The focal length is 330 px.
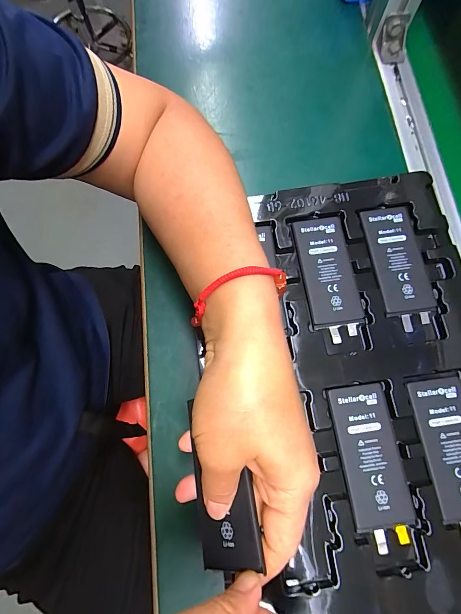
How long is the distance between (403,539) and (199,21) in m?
0.630

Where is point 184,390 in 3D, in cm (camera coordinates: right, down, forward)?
(-4.3, 7.7, 30.6)

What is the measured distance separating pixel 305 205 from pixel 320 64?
245mm

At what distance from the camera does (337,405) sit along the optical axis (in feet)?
0.829

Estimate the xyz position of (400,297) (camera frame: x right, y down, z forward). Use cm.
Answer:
(14.2, -0.8, 27.7)

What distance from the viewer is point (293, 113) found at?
1.251ft

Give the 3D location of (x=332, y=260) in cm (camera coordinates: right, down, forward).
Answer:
(8.8, -4.0, 28.5)

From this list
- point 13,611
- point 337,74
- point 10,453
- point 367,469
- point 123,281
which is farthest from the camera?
point 13,611

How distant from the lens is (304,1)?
0.413 metres

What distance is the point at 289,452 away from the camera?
156 millimetres

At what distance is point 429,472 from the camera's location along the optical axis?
0.239 meters

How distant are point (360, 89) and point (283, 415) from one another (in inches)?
16.49

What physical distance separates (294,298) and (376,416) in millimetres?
110

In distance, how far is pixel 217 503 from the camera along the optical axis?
186mm

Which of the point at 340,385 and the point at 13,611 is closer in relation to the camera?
the point at 340,385

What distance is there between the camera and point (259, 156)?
0.389m

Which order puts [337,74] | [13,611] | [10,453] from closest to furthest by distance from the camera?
[10,453]
[337,74]
[13,611]

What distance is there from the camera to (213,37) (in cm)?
44.0

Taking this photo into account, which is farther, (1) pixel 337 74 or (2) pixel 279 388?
(1) pixel 337 74

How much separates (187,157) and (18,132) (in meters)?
0.101

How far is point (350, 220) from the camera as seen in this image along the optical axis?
0.959 ft

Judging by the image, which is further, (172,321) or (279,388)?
(172,321)

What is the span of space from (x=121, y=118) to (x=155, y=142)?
0.026 m
